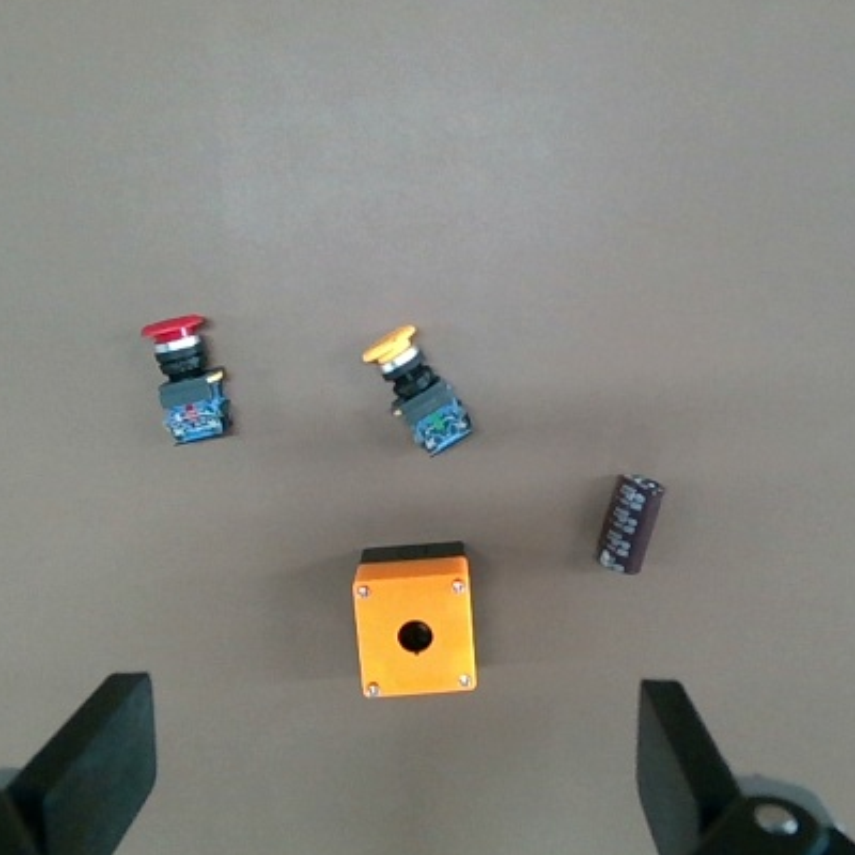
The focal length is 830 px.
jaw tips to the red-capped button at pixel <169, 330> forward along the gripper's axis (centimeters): 36.3
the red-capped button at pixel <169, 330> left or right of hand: left
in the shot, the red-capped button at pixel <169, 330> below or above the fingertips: above
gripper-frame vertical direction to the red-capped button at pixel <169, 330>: up
